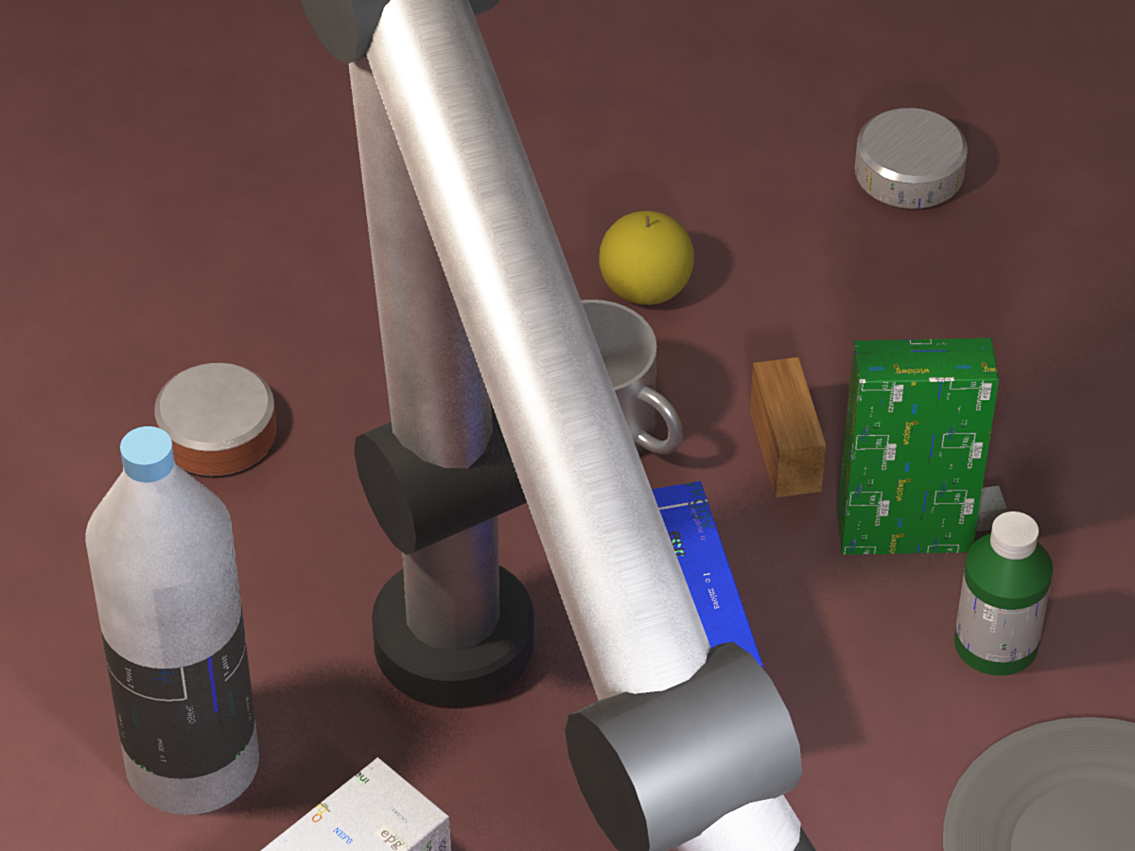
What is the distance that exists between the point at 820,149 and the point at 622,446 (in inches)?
34.99

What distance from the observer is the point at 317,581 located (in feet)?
7.074

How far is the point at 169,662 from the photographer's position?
1.905m

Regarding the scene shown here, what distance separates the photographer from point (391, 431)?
76.87 inches

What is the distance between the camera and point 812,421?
219.0 cm

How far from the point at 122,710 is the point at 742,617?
401 millimetres

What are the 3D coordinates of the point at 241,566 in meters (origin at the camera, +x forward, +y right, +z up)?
(2.164, -0.226, -0.098)

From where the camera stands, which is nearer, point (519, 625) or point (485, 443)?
point (485, 443)

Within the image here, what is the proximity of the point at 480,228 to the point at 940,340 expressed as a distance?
520 mm

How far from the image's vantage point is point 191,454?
220.1cm

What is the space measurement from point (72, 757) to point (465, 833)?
0.877 ft

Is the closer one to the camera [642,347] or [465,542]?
[465,542]

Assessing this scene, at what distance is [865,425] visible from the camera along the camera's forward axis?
2073 millimetres

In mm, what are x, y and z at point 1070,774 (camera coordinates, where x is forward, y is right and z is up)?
(2040, 329, -229)

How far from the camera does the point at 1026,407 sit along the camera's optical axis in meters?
2.267

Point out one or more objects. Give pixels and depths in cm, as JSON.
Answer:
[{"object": "can", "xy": [911, 158], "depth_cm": 239.3}, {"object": "bottle", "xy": [173, 632], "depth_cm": 188.4}]

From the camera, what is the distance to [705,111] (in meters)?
2.480

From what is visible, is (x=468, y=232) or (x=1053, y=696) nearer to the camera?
(x=468, y=232)
